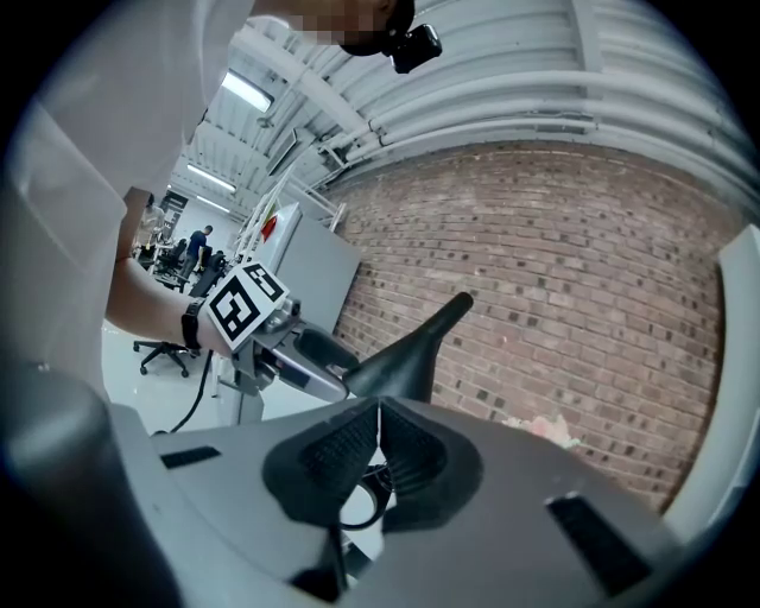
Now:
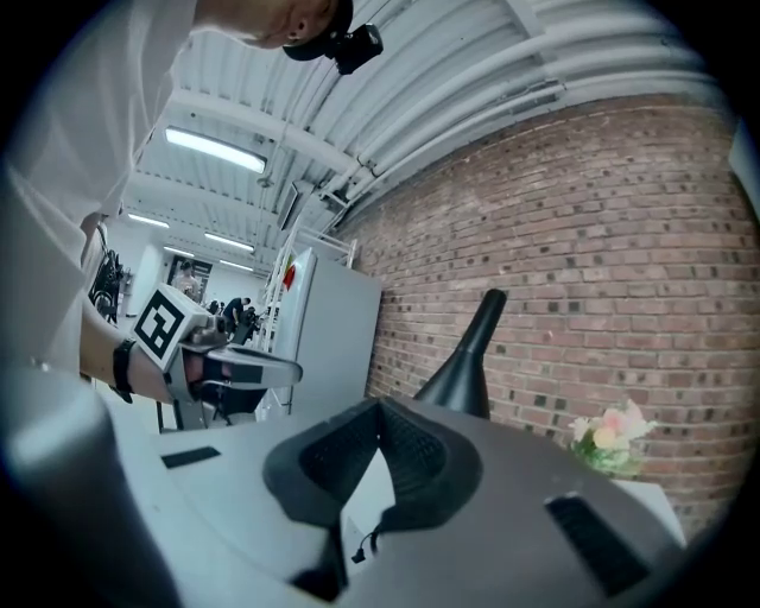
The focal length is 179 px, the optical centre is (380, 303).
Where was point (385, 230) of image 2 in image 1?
[376, 202]
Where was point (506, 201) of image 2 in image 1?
[500, 209]
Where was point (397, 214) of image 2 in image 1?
[393, 189]
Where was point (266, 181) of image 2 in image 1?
[266, 121]
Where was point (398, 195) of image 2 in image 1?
[399, 170]
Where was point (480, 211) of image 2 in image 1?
[473, 211]
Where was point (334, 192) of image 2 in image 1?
[334, 149]
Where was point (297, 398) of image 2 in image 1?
hidden
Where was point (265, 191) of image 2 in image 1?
[262, 132]
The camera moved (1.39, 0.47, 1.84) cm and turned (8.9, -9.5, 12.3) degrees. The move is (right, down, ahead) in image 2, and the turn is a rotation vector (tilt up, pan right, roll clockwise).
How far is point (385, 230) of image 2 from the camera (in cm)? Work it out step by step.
Match in image 1: (376, 202)
Lens distortion: small
With the camera's turn undone = (376, 202) rotated by (-8.9, 9.5, -12.3) degrees = (388, 236)
Parallax in y = 236 - 230 = 6 px, too small to triangulate
Depth ≈ 149.2 cm
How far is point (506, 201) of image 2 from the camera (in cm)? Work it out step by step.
Match in image 1: (500, 209)
Lens distortion: too large to triangulate
Depth ≈ 73.0 cm
